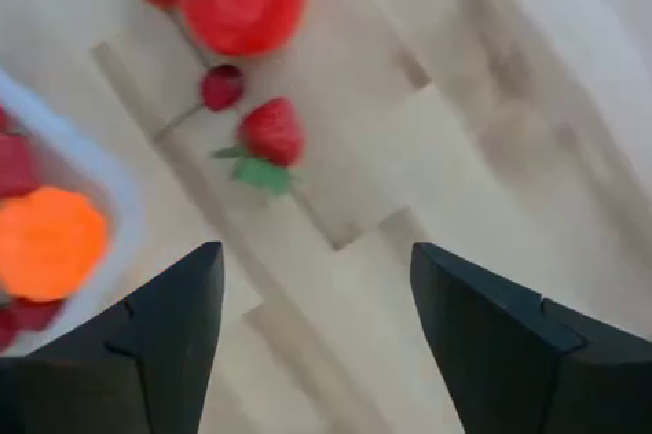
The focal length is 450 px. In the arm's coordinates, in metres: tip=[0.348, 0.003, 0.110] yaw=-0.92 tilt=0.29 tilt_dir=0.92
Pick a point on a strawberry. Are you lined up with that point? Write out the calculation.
Strawberry: pixel (271, 132)
Spot straight below the gripper: (326, 203)
Error right in the image ~ -0.024 m
Error up in the image ~ 0.035 m
Image right, in the arm's axes = (cos(yaw), sin(yaw)) = (cos(-0.92), sin(-0.92)) = (0.606, -0.796)
Image up, in the arm's axes = (-sin(yaw), cos(yaw)) = (0.796, 0.606)
Move = error right * image right + error up * image up = -0.024 * (0.606, -0.796) + 0.035 * (0.796, 0.606) = (0.013, 0.040) m
Target = tip + move = (0.348, 0.003) + (0.013, 0.040) = (0.361, 0.043) m
Length of the move = sqrt(0.013**2 + 0.040**2) = 0.042 m
Lined up (within 0.02 m)? 0.042 >= 0.02, so no
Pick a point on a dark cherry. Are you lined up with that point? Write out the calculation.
Dark cherry: pixel (220, 85)
Spot straight below the gripper: (326, 203)
Error right in the image ~ -0.049 m
Error up in the image ~ 0.056 m
Image right, in the arm's axes = (cos(yaw), sin(yaw)) = (cos(-0.92), sin(-0.92)) = (0.606, -0.796)
Image up, in the arm's axes = (-sin(yaw), cos(yaw)) = (0.796, 0.606)
Move = error right * image right + error up * image up = -0.049 * (0.606, -0.796) + 0.056 * (0.796, 0.606) = (0.015, 0.073) m
Target = tip + move = (0.348, 0.003) + (0.015, 0.073) = (0.363, 0.076) m
Length of the move = sqrt(0.015**2 + 0.073**2) = 0.075 m
Lined up (within 0.02 m)? 0.075 >= 0.02, so no
